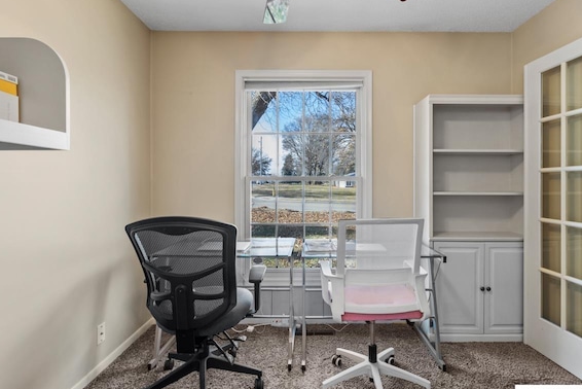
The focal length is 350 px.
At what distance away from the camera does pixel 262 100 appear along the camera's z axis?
3.13 meters

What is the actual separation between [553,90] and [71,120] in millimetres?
3051

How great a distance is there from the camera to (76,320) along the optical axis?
6.84 ft

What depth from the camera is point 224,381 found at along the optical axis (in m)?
2.15

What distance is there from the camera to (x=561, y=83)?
2.24 m

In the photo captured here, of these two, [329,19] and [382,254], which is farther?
[329,19]

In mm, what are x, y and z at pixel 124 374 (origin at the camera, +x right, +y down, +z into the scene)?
(-1040, 1128, 2264)

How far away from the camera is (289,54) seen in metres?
3.02

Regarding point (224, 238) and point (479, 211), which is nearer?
point (224, 238)

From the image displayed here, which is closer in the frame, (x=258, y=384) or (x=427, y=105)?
(x=258, y=384)

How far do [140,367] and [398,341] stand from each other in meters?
1.82

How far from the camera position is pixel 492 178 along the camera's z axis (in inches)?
115

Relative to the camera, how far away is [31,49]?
3.56ft

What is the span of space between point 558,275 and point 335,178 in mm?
1732

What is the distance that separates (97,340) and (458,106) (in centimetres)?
313

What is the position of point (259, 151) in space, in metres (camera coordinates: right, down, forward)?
(-0.27, -0.38, 3.15)

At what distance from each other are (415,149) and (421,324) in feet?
4.65

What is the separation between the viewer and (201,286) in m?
1.85

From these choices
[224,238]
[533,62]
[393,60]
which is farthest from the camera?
[393,60]

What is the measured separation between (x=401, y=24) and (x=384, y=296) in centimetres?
216

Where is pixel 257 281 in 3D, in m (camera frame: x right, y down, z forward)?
(-0.19, 0.50, 2.05)

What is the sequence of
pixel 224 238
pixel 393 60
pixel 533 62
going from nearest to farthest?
pixel 224 238 < pixel 533 62 < pixel 393 60

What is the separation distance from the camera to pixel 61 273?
76.8 inches
